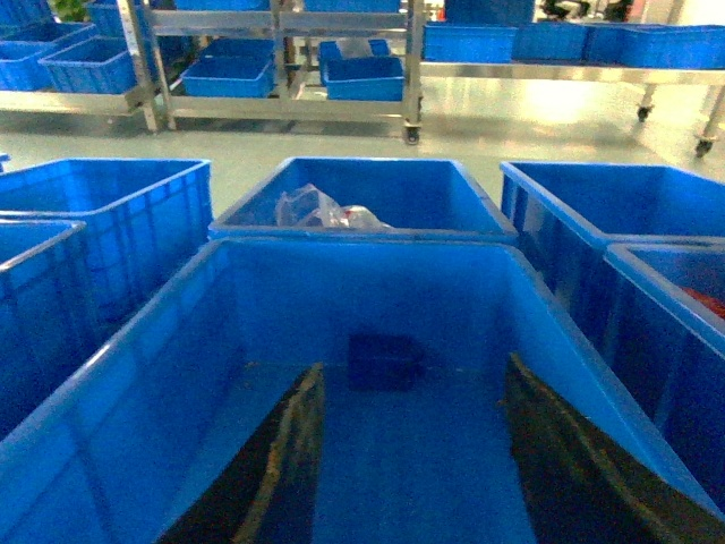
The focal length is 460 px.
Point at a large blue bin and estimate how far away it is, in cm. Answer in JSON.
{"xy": [432, 187], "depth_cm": 91.5}
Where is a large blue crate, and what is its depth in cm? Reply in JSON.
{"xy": [144, 209], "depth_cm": 68.5}
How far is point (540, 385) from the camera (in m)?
0.090
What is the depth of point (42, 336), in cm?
46.8
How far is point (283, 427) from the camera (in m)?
0.079
